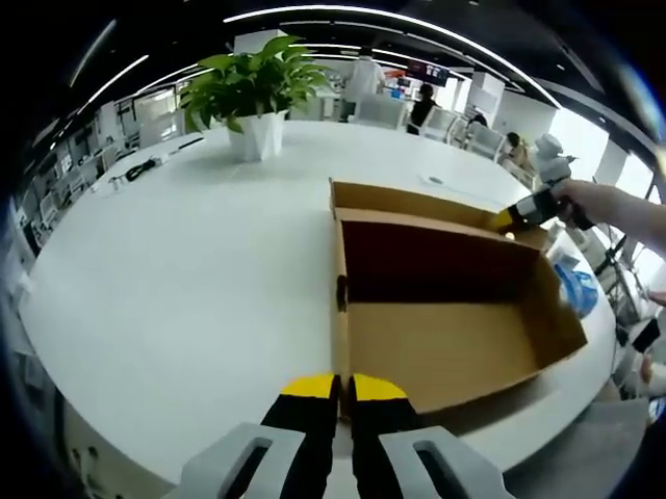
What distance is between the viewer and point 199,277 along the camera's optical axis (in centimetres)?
23.9

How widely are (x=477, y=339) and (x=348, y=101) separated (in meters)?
2.823

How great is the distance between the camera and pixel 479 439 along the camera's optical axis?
145 mm

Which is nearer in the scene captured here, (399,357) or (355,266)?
(399,357)

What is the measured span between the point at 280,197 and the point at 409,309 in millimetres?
291

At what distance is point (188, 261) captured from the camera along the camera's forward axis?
0.252 m

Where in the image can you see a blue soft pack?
(579,288)

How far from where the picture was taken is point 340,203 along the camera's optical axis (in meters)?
0.334

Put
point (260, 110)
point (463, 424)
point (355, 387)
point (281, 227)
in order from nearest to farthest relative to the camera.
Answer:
point (355, 387), point (463, 424), point (281, 227), point (260, 110)

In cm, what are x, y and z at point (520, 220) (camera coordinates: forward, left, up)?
(25.4, -27.5, 8.1)

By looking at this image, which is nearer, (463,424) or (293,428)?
(293,428)

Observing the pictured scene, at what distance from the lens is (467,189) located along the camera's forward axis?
1.706 ft

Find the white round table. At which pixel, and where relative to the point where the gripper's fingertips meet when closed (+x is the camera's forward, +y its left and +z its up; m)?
[177, 270], offset (0.115, 0.228, 0.053)

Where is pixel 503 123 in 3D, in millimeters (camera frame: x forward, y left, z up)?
(3383, -3915, 3689)

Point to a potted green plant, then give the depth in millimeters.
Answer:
(255, 94), 324 millimeters

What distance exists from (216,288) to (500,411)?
363mm

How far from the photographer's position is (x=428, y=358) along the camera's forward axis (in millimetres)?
191

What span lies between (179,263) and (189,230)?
0.076 meters

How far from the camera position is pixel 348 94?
1.982m

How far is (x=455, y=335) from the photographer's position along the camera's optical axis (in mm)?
210

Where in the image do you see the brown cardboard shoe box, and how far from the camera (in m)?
(446,343), 0.203 m
